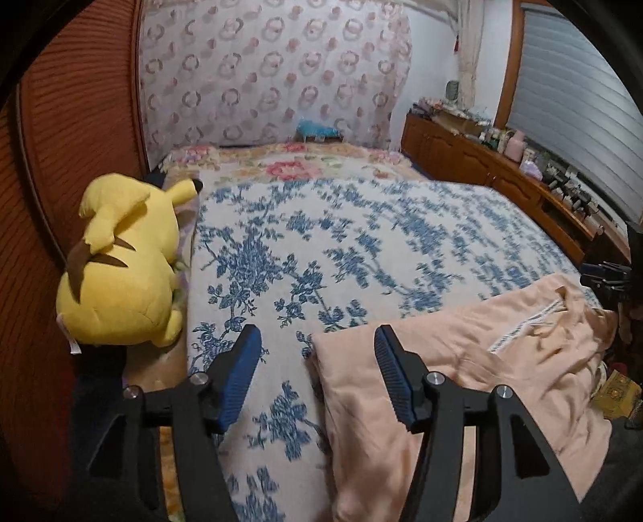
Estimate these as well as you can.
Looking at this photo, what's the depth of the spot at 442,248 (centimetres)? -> Roughly 29.0 centimetres.
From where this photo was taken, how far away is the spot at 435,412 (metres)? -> Roughly 0.057 metres.
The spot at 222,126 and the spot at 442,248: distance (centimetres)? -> Roughly 201.7 centimetres.
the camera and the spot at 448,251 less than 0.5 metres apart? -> Yes.
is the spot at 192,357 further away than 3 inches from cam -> Yes.
